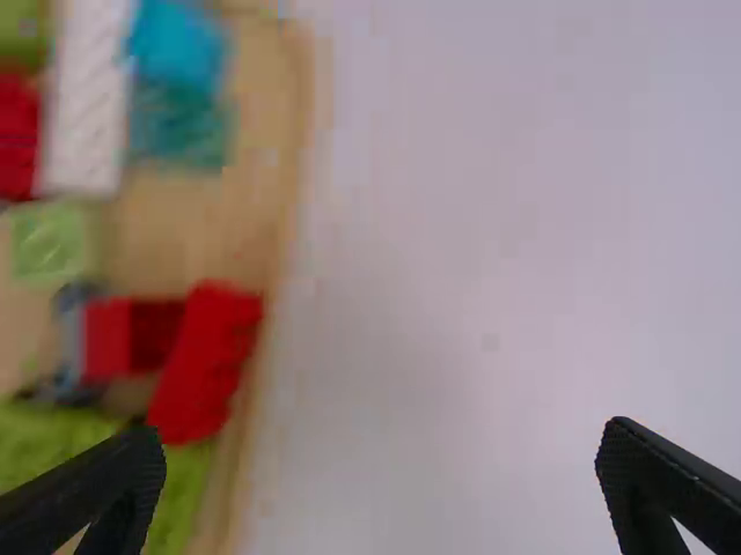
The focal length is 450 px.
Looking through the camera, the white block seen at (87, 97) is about 20.0 centimeters away.
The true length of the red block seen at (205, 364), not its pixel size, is 6.6 centimeters.
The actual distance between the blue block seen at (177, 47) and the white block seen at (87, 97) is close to 4.7 centimeters.
